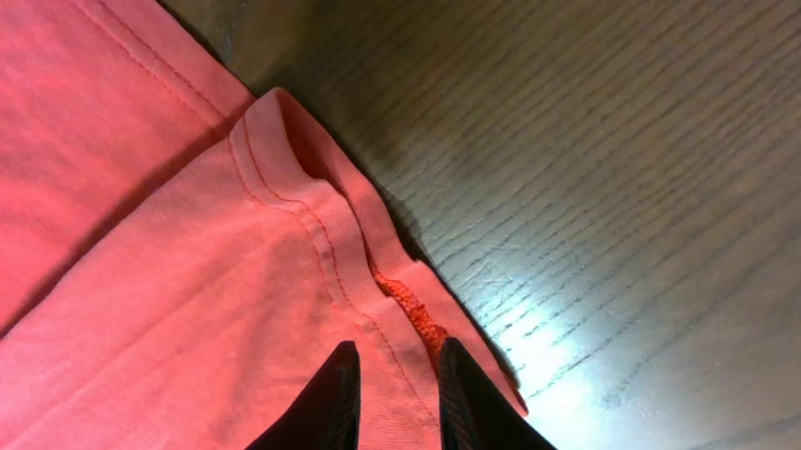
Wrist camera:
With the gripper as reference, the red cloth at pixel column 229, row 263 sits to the left.
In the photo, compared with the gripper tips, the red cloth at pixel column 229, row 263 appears higher.
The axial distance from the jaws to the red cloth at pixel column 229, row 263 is 2.3 inches.
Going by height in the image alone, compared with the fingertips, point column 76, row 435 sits lower.
